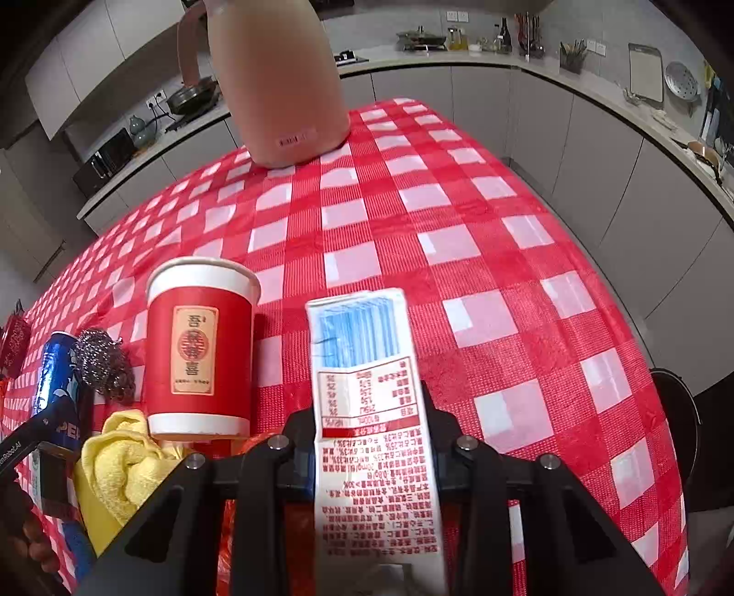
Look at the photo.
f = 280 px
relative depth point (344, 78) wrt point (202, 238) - 31.0 inches.
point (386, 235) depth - 7.2 inches.
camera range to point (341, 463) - 2.9 inches.
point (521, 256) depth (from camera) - 6.2 inches.
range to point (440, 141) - 9.8 inches.
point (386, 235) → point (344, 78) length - 54.4 inches.
